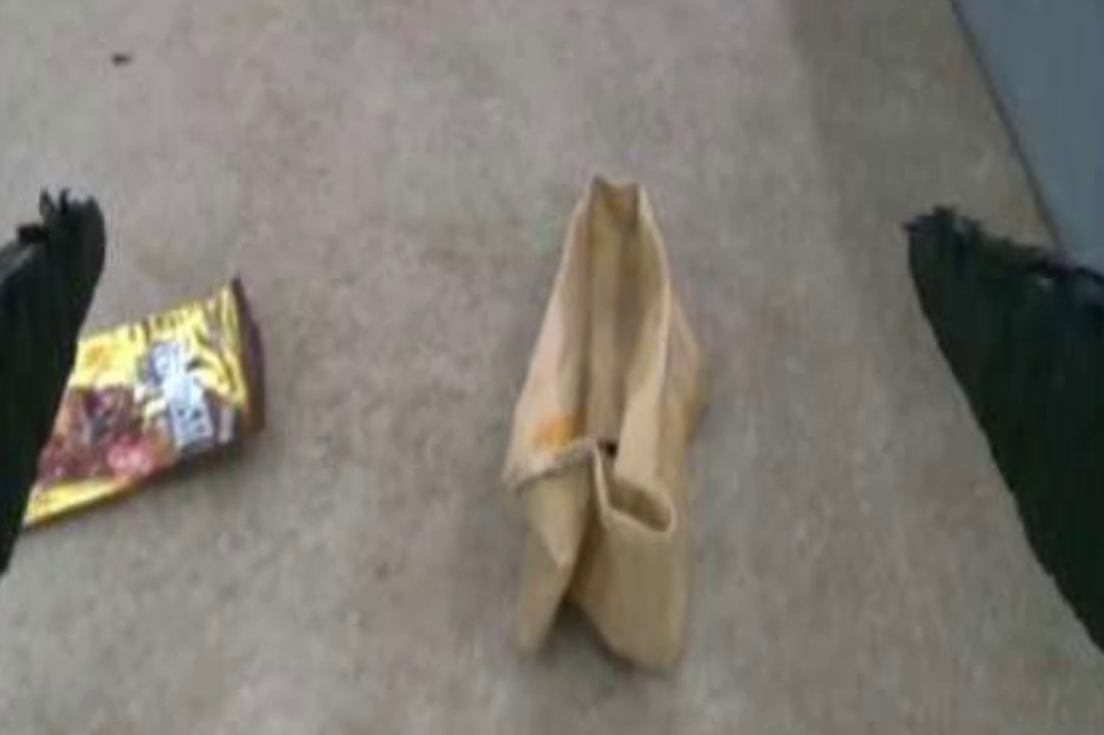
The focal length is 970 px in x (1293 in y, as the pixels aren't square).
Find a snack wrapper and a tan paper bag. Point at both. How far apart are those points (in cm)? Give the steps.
Snack wrapper: at (164, 392), depth ~ 45.1 cm
Tan paper bag: at (611, 534), depth ~ 33.5 cm
Gap across the image ~ 18.8 cm
Depth gap = 45.1 - 33.5 = 11.6 cm
Straight-line distance = sqrt(gap across the image**2 + depth gap**2) = sqrt(18.8**2 + 11.6**2) = 22.1 cm
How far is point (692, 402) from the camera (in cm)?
44.0
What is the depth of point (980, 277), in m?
0.11
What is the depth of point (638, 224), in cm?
46.8
